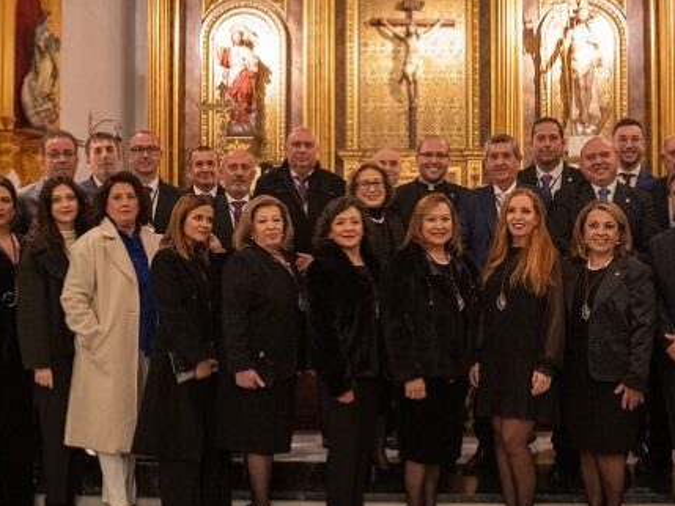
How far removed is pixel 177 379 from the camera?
4369mm

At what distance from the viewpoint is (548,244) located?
4280 mm

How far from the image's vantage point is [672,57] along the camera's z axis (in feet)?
35.1

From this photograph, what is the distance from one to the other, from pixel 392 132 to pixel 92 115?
3.44 metres

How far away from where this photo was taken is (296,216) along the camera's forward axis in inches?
218

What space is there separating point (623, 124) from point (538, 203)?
1541mm

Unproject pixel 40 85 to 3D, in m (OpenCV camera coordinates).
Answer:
(-2.62, -1.48, 8.48)

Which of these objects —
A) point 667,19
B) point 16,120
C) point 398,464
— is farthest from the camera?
point 667,19

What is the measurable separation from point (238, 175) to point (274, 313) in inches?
58.7

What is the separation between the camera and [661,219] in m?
5.06

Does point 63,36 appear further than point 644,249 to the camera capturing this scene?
Yes

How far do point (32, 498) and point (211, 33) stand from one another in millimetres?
7714

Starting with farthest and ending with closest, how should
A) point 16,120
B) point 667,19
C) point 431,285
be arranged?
point 667,19 → point 16,120 → point 431,285

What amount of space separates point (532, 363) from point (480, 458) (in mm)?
1030

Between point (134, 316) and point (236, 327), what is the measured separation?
532mm

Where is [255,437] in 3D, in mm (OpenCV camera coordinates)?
(-371, 841, 4383)

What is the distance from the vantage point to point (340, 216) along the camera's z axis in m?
4.37

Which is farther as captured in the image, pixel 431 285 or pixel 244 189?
pixel 244 189

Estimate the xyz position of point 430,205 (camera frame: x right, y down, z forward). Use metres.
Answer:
(0.42, -0.22, 4.33)

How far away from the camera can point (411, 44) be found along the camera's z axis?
11.2 metres

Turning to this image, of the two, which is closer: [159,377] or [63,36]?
[159,377]

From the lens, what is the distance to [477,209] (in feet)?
17.1

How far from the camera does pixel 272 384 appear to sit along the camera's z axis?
14.3 feet
